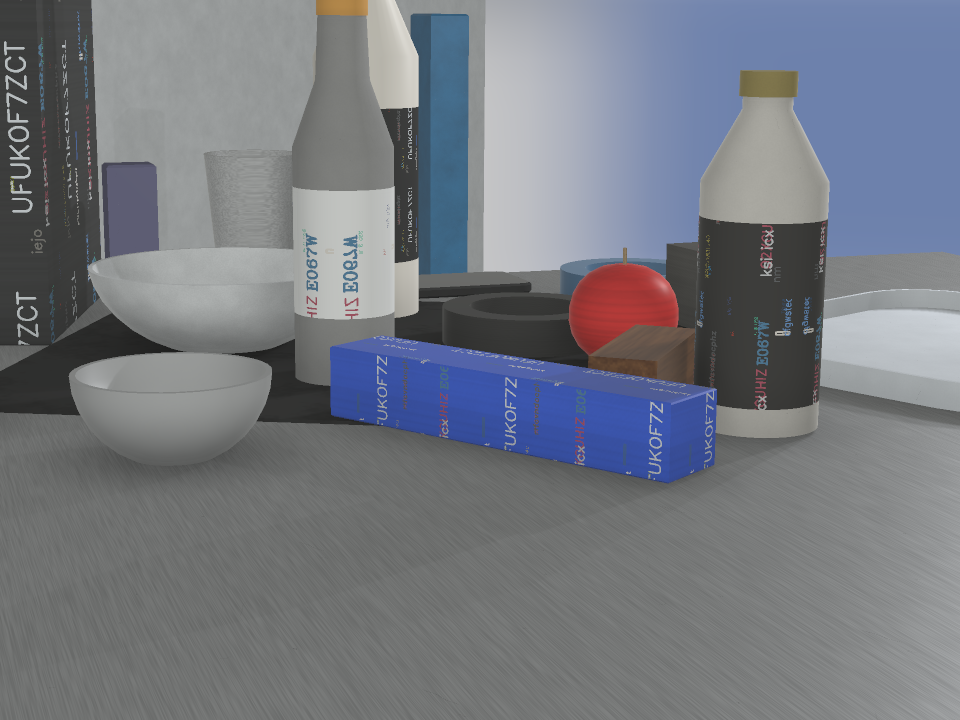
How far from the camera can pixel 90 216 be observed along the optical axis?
125.7 centimetres

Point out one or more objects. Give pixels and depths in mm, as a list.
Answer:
- bowl (171,415): 785 mm
- box (527,406): 827 mm

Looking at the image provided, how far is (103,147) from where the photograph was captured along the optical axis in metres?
4.386

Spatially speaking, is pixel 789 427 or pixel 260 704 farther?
pixel 789 427

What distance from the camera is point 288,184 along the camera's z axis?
1.222 m

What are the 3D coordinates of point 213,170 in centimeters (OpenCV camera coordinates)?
(-19.3, -13.8, 121.5)

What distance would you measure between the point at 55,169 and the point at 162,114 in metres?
3.547

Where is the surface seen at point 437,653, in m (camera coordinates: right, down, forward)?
(-0.015, 0.101, 0.578)

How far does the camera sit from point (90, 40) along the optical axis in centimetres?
126.0

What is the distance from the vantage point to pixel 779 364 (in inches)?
34.00

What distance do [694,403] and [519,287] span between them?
1.804 ft

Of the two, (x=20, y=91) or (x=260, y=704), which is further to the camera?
(x=20, y=91)

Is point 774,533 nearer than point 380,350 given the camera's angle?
Yes

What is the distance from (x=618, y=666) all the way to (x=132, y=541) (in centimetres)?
23.4

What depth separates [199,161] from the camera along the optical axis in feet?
15.574

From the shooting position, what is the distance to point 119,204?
2698 millimetres

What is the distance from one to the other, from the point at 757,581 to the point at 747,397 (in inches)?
8.89

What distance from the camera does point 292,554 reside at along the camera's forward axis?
683mm
